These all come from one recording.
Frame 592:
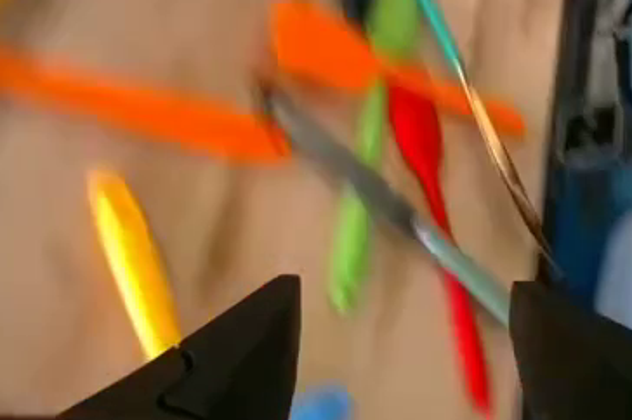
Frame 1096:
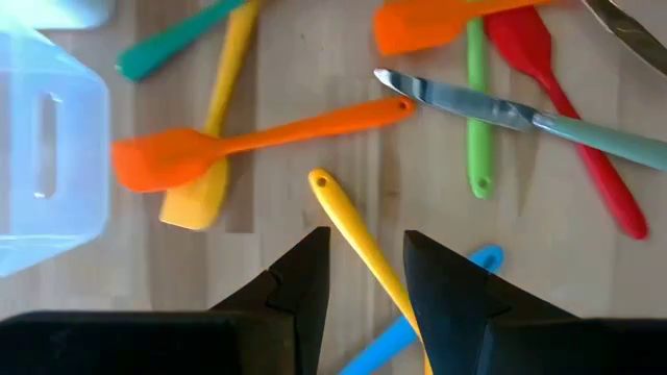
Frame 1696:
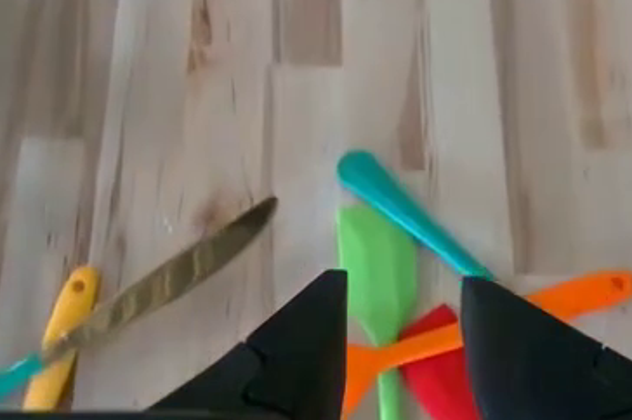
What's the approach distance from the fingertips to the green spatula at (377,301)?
15.1 cm
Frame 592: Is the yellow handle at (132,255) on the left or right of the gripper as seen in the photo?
left
